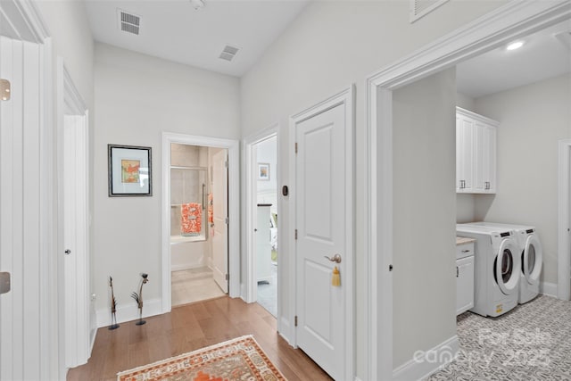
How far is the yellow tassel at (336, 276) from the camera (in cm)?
189.7
